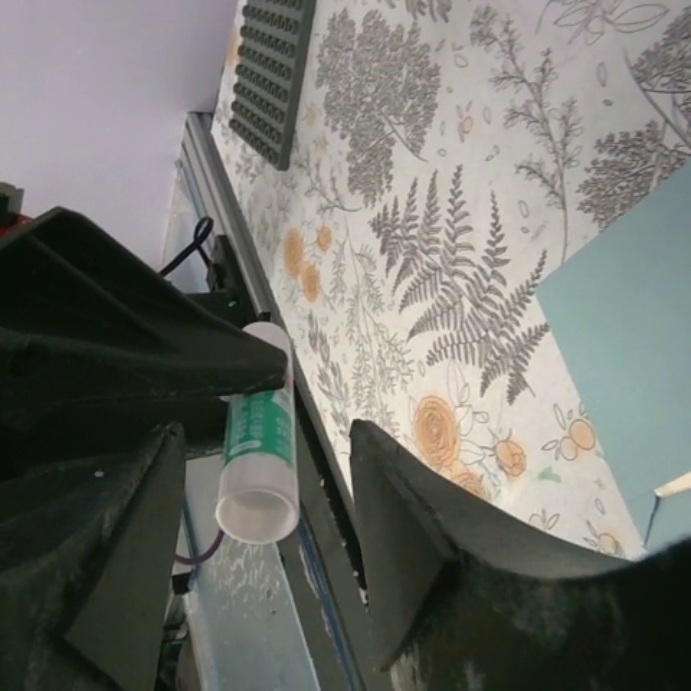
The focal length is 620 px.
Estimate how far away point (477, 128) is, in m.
0.296
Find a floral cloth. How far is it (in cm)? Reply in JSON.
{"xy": [504, 114], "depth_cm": 28.0}
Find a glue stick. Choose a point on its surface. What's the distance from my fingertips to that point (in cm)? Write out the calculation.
Where the fingertips would meet: pixel (267, 429), depth ≈ 14.9 cm
Glue stick: pixel (258, 481), depth ≈ 14.8 cm
Ahead = object depth − fingertip depth = 14.8 − 14.9 = -0.1 cm
Right of the fingertips ≈ -0.2 cm
Down from the fingertips ≈ 1.2 cm
Straight-line distance = √(ahead² + right² + down²) = √((-0.1)² + (-0.2)² + 1.2²) = 1.2 cm
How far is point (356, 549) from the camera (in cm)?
44.7
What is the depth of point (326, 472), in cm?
47.8
